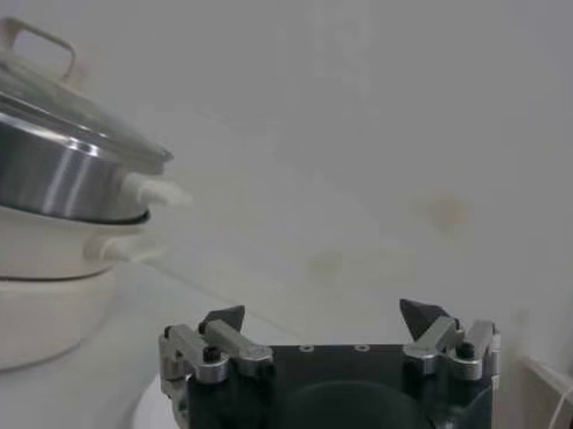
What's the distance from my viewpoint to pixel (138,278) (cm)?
Approx. 64.6 centimetres.

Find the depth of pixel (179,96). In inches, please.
Approx. 27.5 inches.

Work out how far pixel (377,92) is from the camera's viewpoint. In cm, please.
Approx. 65.3 centimetres.

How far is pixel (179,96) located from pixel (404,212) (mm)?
Approx. 449 millimetres.

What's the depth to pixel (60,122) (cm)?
Approx. 28.8 centimetres.

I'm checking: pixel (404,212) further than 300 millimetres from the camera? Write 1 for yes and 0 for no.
1

